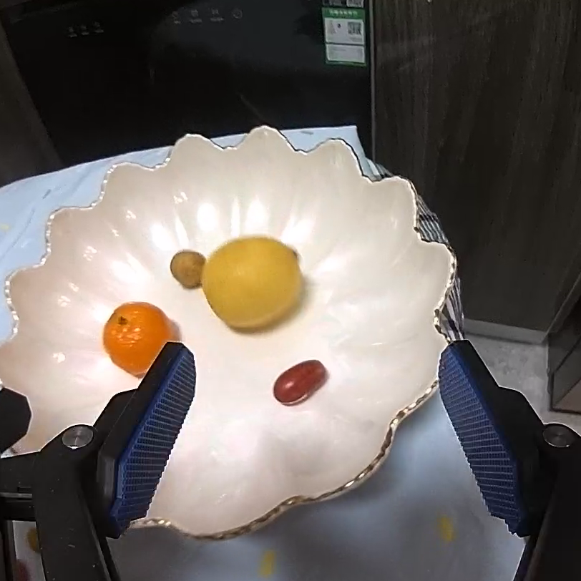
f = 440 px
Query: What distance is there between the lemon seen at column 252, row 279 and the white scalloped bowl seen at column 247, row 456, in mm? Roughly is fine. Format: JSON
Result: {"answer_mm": 102}
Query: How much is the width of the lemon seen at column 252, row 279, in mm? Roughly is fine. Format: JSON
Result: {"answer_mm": 60}
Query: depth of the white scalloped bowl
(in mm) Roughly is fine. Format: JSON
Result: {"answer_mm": 221}
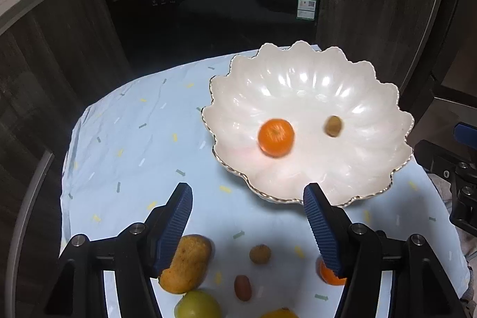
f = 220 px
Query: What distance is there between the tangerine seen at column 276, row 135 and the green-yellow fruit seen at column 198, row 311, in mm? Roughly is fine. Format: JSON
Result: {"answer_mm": 216}
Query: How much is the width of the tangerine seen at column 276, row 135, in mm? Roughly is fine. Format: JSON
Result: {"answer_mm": 46}
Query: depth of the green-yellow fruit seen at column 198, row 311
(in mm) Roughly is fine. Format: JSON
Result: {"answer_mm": 142}
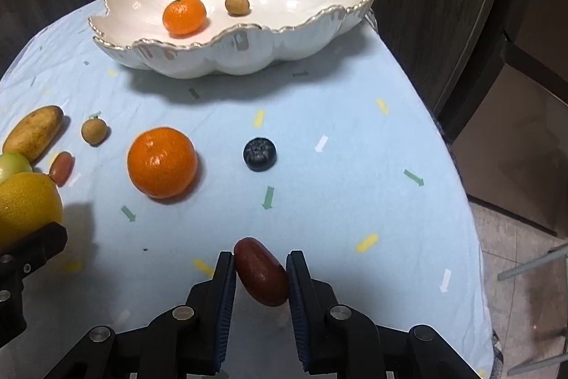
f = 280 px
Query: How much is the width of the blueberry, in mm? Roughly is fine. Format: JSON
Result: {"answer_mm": 20}
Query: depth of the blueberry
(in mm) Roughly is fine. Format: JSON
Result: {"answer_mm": 173}
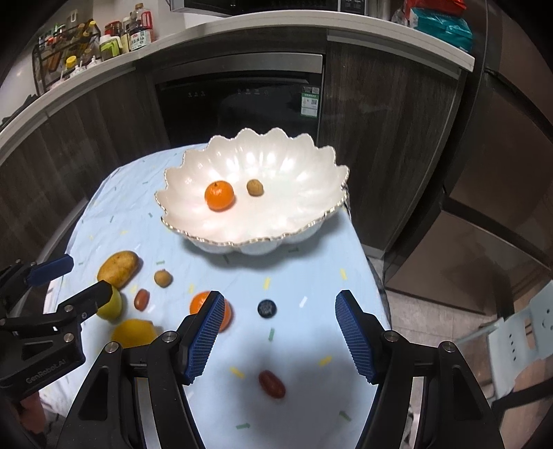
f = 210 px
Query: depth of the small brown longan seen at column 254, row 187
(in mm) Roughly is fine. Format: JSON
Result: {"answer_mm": 330}
